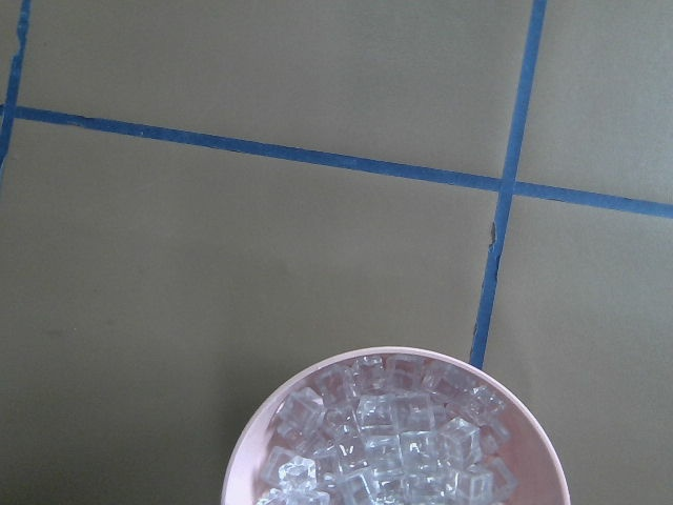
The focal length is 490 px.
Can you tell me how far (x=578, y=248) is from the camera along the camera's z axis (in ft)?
1.21

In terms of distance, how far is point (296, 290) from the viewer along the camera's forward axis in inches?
15.08

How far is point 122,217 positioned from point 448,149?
0.867 ft

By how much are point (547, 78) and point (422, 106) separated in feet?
0.32

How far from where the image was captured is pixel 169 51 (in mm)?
389

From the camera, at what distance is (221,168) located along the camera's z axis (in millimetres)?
387

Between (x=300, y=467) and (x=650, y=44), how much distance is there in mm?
398

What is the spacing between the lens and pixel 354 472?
321mm

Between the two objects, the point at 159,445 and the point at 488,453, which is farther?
the point at 159,445

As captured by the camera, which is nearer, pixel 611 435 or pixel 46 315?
pixel 611 435

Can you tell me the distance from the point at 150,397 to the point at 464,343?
0.25 m

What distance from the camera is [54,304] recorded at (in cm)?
39.7

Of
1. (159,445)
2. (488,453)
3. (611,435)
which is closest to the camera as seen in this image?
(488,453)

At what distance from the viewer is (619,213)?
366 millimetres

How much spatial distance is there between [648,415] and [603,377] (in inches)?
1.73

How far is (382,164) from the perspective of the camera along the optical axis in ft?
1.24

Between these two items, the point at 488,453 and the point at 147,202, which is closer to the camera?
the point at 488,453

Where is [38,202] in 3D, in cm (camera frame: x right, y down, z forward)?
(-24.5, -4.0, 39.7)

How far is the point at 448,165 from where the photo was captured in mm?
374

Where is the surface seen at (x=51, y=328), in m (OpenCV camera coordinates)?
(-0.235, 0.064, 0.397)

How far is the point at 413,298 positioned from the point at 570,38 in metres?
0.23

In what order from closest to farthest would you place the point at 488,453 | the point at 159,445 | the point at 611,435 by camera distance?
the point at 488,453 → the point at 611,435 → the point at 159,445

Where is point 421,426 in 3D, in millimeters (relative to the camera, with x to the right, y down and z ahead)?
(54, 114, 316)
